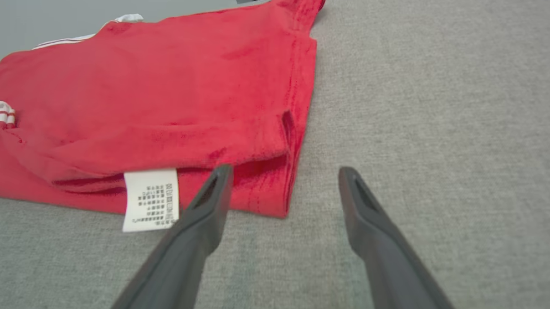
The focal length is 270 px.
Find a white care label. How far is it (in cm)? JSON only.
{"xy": [151, 200], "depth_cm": 13.7}
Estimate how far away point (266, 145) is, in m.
0.13
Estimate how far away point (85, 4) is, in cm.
59.7
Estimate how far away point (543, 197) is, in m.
0.12
